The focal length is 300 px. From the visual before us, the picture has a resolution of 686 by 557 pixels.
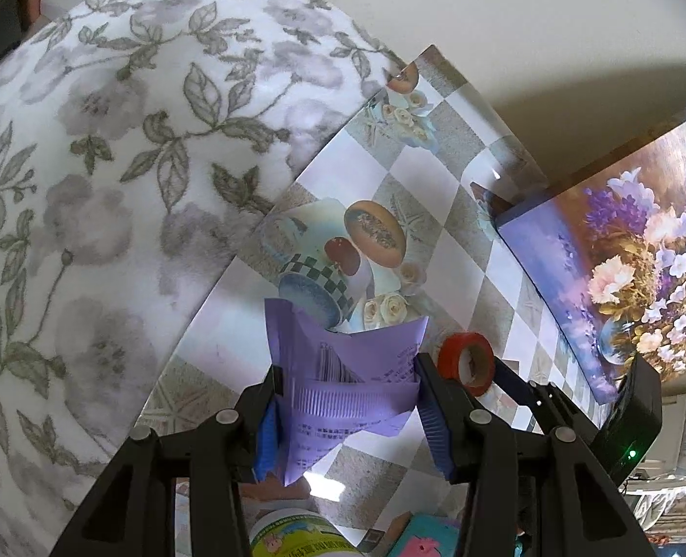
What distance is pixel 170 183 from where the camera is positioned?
14.4cm

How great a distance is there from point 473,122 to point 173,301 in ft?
0.979

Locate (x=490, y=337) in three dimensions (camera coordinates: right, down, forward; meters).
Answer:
(0.140, 0.056, 0.255)

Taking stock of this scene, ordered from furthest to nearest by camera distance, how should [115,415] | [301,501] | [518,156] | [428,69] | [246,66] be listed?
1. [518,156]
2. [428,69]
3. [246,66]
4. [301,501]
5. [115,415]

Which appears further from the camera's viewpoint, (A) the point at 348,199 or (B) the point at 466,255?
(B) the point at 466,255

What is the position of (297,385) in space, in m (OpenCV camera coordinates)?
(-0.013, 0.030, 0.081)

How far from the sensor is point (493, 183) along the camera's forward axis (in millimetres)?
285

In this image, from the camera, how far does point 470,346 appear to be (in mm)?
217

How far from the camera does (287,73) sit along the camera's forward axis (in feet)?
0.622

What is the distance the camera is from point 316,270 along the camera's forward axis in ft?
0.592

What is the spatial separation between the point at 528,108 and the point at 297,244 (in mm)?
302

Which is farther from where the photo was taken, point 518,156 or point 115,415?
point 518,156

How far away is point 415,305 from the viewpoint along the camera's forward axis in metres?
0.215

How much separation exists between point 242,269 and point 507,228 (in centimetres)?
25.7

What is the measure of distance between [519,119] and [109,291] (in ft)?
1.332

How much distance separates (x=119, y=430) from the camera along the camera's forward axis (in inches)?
4.33

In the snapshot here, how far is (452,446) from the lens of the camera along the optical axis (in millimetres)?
65

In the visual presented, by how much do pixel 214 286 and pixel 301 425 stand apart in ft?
0.317

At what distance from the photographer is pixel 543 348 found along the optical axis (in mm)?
310

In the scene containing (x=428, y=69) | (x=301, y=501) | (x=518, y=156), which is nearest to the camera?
(x=301, y=501)

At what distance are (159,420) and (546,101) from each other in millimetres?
435

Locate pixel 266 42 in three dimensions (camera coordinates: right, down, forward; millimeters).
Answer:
(-64, -196, 184)

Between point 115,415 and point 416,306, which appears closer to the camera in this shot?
point 115,415
